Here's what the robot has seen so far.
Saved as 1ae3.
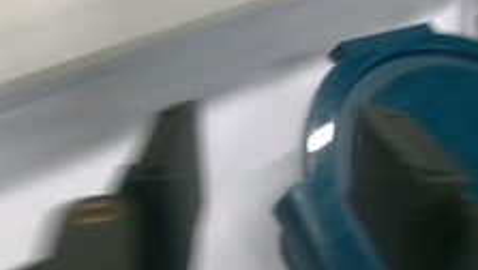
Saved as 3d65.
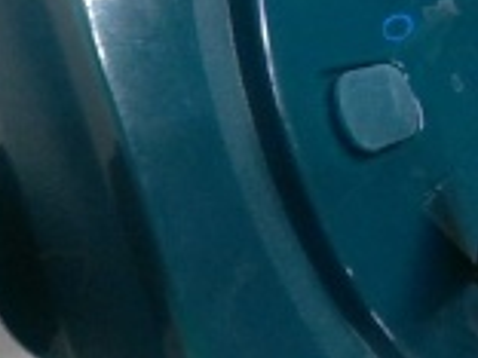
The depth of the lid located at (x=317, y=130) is 3.1 inches.
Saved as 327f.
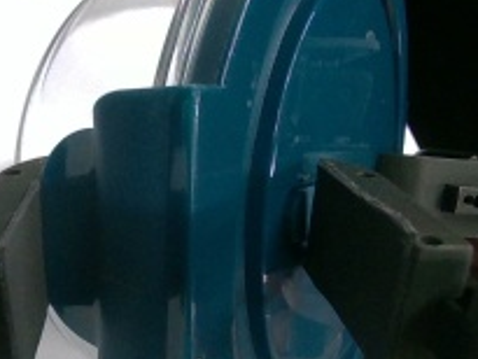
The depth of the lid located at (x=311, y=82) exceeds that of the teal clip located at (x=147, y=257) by 1.6 inches.
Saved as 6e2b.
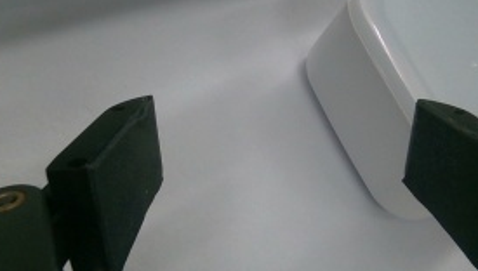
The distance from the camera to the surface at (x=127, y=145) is 3.4 inches.
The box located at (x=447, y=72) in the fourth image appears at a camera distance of 6.8 inches.
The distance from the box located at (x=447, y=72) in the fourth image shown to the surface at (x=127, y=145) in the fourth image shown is 6.1 inches.
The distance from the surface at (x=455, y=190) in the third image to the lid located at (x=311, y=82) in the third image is 2.5 inches.
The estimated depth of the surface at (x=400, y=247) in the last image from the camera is 7.8 inches.
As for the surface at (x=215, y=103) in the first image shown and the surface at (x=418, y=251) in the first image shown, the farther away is the surface at (x=215, y=103) in the first image shown.
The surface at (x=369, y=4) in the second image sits 3.8 inches from the camera.
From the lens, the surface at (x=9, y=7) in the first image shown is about 9.3 inches away.
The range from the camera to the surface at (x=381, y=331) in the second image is 3.1 inches.
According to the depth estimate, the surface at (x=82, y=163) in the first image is 8.5 inches from the camera.
